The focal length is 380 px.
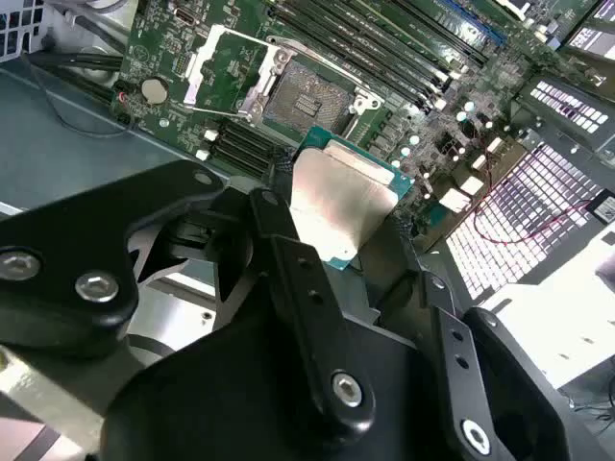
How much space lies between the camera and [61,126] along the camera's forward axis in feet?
0.924

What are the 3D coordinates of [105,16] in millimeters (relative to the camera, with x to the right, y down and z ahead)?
(-155, -164, 292)

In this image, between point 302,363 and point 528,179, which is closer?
point 302,363

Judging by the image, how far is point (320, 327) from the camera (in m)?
0.072

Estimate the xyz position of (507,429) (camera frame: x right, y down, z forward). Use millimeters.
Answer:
(48, 48, 90)

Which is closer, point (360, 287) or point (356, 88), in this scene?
point (356, 88)

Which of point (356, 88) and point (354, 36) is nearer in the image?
point (354, 36)

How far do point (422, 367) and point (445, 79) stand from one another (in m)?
0.268

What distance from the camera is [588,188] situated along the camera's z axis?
23.5 cm

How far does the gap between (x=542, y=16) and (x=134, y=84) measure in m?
0.307

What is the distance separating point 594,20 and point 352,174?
0.242 metres

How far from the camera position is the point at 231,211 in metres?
0.105

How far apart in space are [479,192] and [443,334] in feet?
0.873

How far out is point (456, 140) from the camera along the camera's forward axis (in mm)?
326

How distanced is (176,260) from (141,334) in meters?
0.315

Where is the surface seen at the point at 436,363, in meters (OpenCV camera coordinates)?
(0.028, 0.029, 0.082)

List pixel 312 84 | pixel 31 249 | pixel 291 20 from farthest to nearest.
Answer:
pixel 312 84 > pixel 291 20 > pixel 31 249

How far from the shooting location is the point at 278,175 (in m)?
0.132

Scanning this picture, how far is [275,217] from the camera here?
0.103 meters

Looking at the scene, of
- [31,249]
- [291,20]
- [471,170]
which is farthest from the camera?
[471,170]

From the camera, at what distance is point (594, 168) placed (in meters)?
0.237

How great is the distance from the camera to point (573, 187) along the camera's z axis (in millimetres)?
245

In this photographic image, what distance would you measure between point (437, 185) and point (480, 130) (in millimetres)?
58
